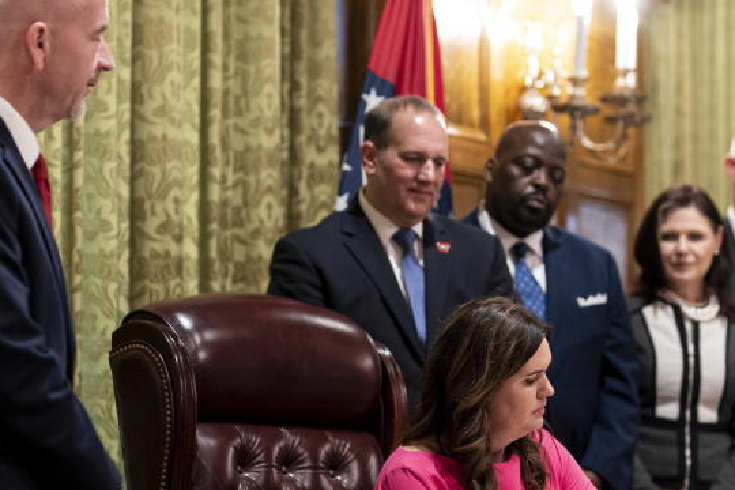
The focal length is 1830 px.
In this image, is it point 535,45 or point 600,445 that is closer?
point 600,445

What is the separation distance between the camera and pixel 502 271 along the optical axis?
399 cm

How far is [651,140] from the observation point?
6.66m

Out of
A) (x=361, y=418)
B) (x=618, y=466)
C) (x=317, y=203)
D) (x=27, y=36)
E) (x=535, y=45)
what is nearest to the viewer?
(x=27, y=36)

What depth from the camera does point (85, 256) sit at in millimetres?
4094

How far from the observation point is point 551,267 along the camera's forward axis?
4232 millimetres

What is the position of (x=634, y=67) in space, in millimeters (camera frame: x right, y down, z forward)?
(876, -582, 5960)

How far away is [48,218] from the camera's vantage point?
2.61 meters

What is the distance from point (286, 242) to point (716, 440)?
1.11 meters

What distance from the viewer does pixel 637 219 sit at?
640 cm

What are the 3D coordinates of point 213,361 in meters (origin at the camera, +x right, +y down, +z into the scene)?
(-0.24, 0.18, 2.82)

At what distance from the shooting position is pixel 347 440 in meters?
3.05

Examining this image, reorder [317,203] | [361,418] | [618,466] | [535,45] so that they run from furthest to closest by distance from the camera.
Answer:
[535,45] > [317,203] > [618,466] > [361,418]

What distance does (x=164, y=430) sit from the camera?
2.72 meters

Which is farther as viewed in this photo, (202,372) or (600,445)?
(600,445)

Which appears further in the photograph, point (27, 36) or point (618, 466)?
point (618, 466)

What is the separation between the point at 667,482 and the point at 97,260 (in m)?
1.37

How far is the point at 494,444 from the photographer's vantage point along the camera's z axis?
2652mm

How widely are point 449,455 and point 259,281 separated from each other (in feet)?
6.47

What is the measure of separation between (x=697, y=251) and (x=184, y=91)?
50.4 inches

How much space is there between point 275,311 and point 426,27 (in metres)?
2.09

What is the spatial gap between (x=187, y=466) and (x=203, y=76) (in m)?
1.93

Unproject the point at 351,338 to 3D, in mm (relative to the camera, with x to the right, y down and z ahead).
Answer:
(-26, 157, 3074)
